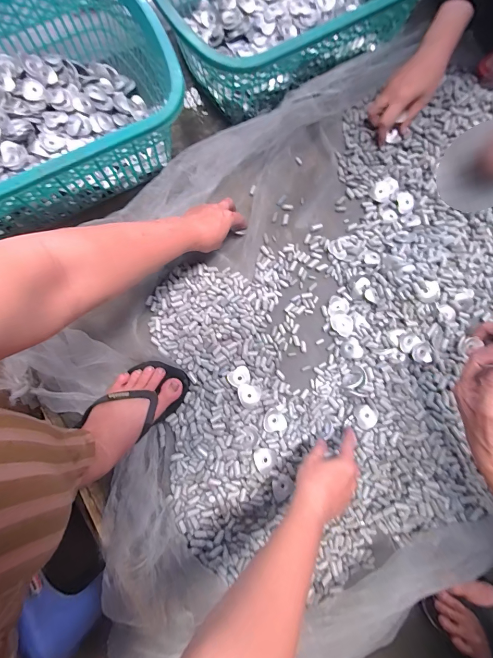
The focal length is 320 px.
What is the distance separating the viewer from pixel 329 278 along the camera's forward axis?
0.555m

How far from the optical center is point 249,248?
55.2 cm

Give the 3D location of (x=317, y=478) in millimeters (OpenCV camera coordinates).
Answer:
(84, 178, 376)

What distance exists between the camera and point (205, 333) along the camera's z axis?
50.7cm

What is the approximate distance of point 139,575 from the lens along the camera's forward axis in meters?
0.394

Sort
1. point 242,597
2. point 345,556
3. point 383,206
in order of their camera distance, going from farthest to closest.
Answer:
1. point 383,206
2. point 345,556
3. point 242,597

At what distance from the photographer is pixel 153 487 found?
1.511 feet

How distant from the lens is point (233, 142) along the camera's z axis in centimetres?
51.5

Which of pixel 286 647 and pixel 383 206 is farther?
pixel 383 206

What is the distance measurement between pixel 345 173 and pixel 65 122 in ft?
1.617

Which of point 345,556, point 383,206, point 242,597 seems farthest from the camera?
point 383,206

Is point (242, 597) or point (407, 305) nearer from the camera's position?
point (242, 597)

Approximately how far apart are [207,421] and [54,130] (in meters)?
0.535

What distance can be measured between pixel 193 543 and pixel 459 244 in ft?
2.087

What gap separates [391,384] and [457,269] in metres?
0.232

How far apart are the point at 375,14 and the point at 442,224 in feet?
1.087

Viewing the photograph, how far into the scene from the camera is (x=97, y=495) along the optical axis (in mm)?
497

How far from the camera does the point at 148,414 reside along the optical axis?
18.32 inches

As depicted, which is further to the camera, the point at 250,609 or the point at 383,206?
the point at 383,206

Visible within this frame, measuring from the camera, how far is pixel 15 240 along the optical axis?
262 mm

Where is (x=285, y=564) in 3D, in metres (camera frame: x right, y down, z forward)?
(0.036, 0.216, 0.290)

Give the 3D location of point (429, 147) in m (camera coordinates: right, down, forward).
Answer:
(0.313, -0.311, 0.541)

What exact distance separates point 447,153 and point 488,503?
1.827ft
